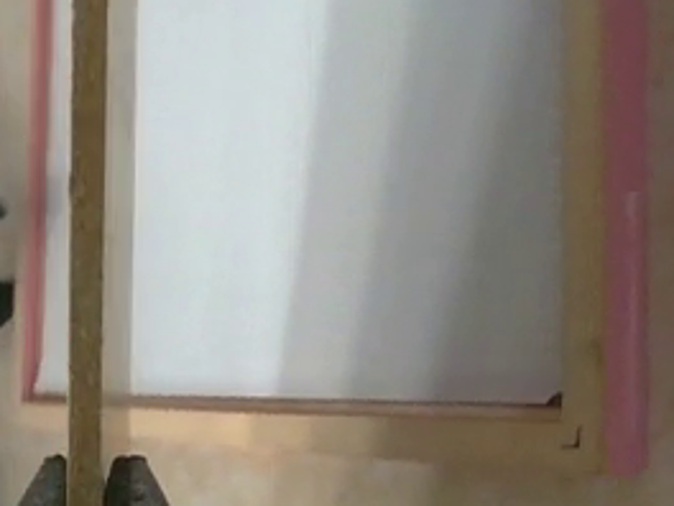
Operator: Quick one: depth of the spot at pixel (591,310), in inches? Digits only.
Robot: 14.5
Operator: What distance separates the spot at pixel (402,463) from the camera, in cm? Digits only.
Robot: 43.3
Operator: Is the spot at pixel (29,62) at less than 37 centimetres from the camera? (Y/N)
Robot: N
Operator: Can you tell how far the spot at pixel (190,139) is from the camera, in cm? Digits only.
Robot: 57.2
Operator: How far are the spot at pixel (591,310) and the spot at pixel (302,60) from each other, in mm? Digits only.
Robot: 195
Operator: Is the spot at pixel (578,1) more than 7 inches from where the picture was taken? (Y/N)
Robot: Y
